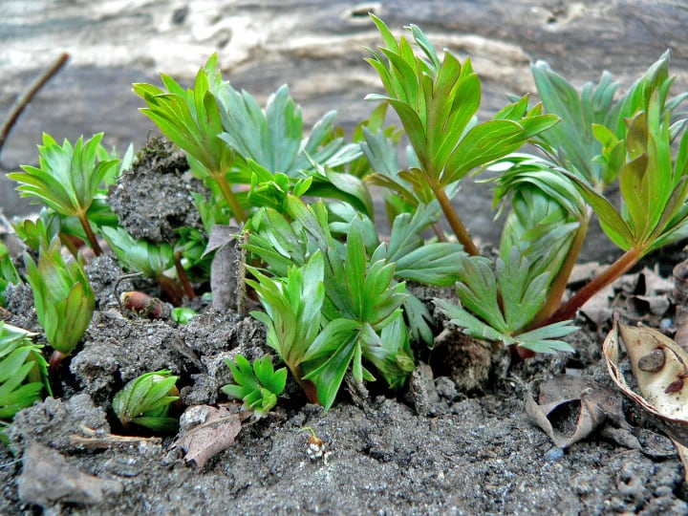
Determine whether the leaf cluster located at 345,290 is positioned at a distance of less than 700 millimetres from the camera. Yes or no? Yes
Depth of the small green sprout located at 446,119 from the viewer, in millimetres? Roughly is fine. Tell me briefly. The depth is 342 millimetres.
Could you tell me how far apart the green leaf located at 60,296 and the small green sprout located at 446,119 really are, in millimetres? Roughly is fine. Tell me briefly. Roughly 161 millimetres.
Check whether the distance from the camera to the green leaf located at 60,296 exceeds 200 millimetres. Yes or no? Yes
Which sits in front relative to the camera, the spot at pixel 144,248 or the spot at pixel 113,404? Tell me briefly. The spot at pixel 113,404 is the nearer one.
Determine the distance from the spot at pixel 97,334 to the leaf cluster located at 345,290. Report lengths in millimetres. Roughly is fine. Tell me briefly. Close to 99 millimetres.
